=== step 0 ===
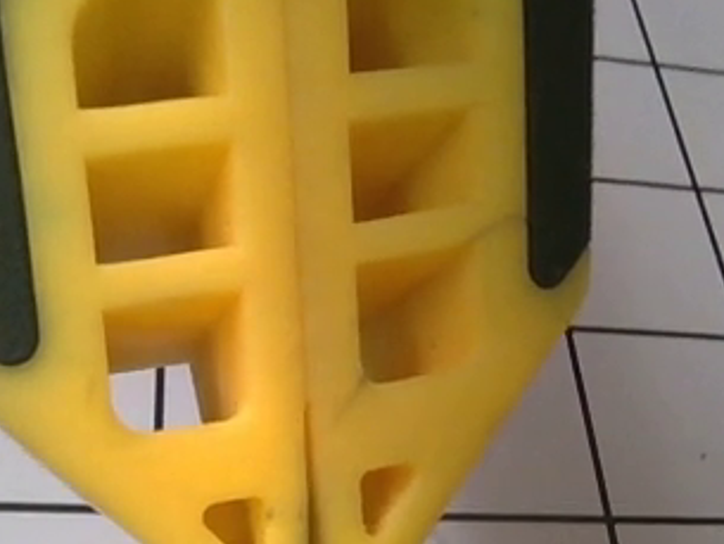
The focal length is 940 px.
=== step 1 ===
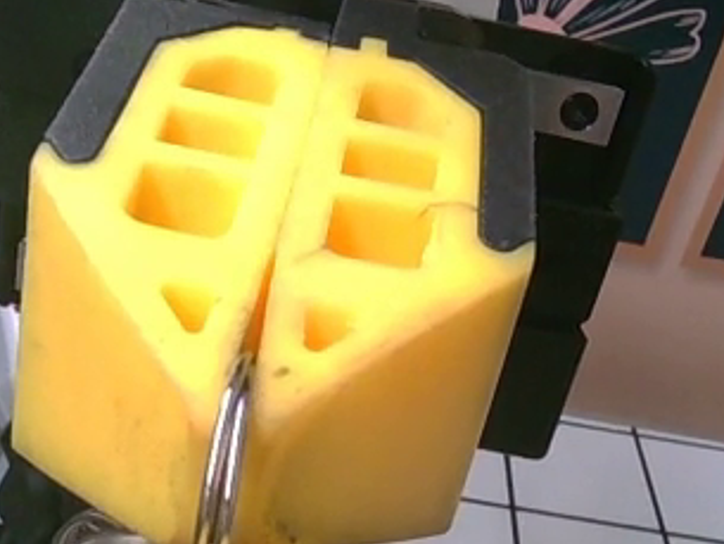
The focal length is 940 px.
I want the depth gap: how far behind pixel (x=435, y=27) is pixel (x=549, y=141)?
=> 0.8 inches
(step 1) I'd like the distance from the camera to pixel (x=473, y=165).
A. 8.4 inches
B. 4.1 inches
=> B. 4.1 inches
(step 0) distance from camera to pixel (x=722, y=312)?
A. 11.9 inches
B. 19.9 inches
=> B. 19.9 inches
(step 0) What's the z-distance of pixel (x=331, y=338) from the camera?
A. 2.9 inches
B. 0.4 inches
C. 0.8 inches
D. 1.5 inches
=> A. 2.9 inches
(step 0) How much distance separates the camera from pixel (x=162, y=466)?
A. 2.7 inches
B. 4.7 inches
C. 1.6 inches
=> A. 2.7 inches
